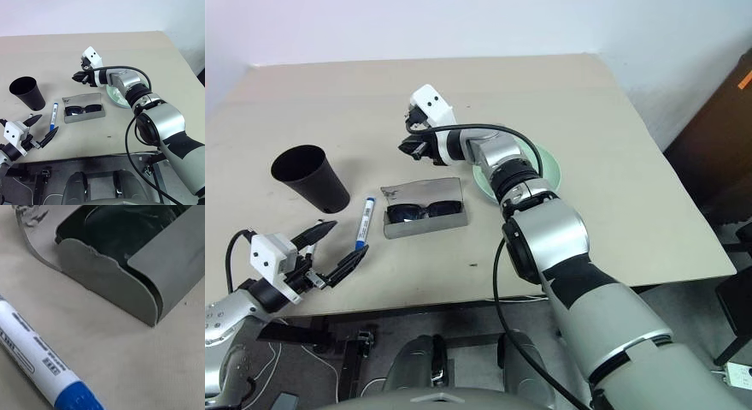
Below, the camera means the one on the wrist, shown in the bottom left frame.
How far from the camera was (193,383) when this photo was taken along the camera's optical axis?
0.15m

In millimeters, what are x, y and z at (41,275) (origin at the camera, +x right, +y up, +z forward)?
(-32, 17, 198)

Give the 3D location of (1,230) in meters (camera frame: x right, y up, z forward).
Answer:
(-0.061, 0.047, 0.225)

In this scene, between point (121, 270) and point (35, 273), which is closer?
point (121, 270)

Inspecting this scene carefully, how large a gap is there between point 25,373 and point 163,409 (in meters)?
0.06

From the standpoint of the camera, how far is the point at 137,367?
15.8 cm

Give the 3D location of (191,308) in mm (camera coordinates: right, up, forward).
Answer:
(40, 0, 178)

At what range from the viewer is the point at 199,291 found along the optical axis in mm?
185

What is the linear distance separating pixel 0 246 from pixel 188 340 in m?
0.12

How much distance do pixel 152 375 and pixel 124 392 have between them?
0.044 ft

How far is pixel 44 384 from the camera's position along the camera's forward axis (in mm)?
140

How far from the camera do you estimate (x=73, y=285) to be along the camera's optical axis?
0.631 ft

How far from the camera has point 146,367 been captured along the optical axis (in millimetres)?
158

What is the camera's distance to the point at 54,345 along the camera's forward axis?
167 millimetres

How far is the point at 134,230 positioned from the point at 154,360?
0.06 meters

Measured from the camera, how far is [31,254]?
20.9 cm

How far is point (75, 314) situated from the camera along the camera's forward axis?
7.05 inches

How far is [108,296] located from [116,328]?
1.6 centimetres

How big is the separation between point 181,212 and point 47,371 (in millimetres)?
103
